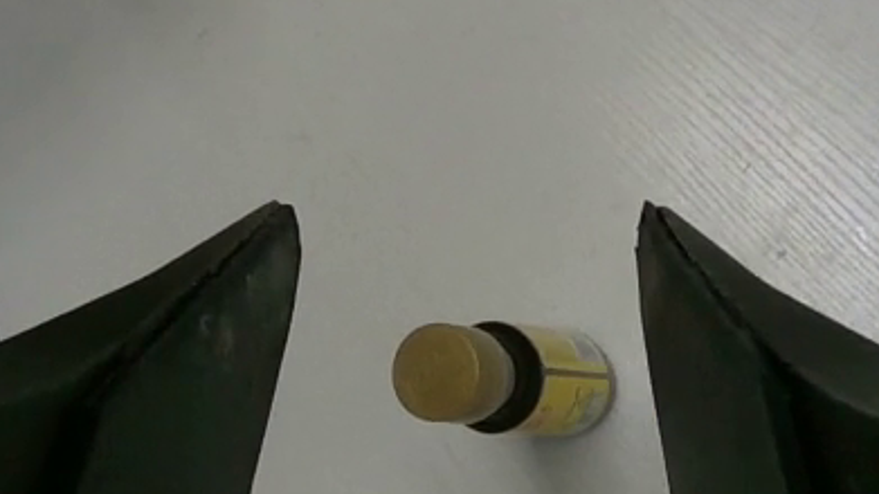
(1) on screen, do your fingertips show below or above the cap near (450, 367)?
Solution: above
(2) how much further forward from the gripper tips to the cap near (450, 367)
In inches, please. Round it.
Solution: around 1in
